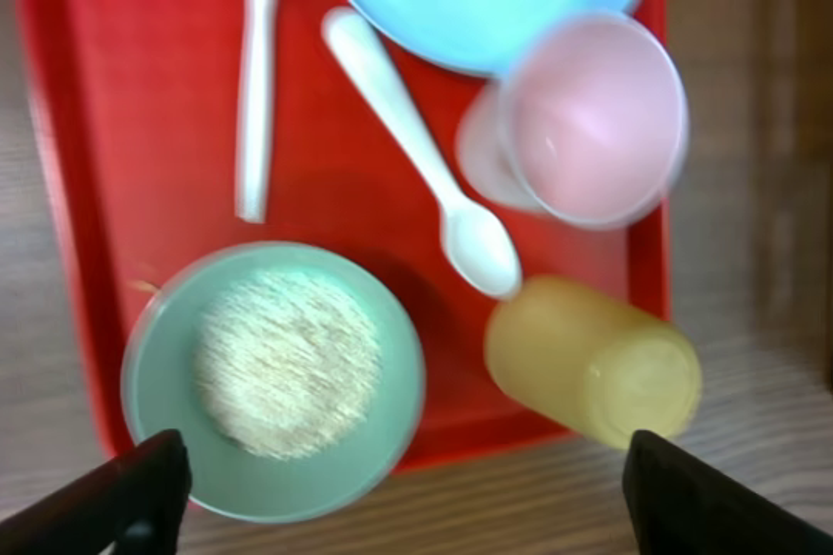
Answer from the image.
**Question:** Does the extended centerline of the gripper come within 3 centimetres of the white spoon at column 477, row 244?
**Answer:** No

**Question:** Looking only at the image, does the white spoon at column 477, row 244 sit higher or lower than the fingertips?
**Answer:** Higher

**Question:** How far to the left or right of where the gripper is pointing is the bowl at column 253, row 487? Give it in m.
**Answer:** 0.071 metres to the left

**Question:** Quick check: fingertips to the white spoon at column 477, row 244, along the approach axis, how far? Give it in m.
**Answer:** 0.170 metres

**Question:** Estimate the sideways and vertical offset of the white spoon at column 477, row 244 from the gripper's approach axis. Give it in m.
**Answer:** 0.035 metres to the right, 0.025 metres down

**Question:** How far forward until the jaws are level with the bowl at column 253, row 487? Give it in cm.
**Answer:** 9.0 centimetres

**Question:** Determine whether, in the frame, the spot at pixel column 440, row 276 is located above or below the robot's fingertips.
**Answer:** Above

